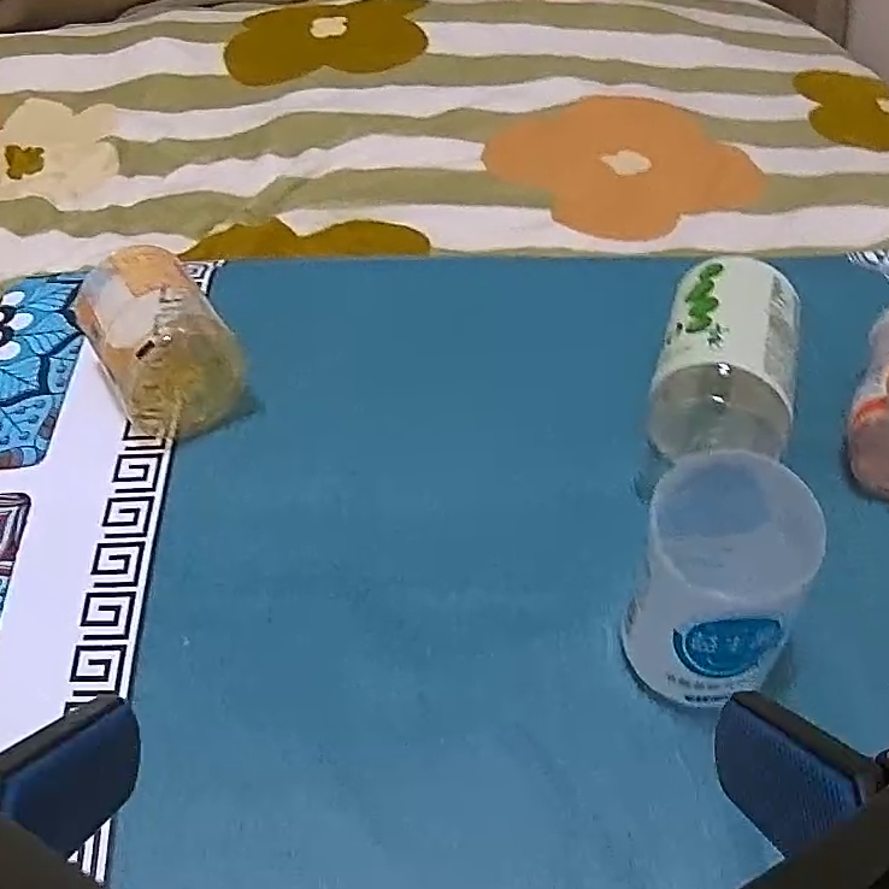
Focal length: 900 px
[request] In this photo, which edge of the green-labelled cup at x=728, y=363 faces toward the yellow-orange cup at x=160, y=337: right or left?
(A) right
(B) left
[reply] (B) left
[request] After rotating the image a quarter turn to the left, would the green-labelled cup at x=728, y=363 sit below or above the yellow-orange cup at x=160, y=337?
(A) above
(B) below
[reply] (A) above
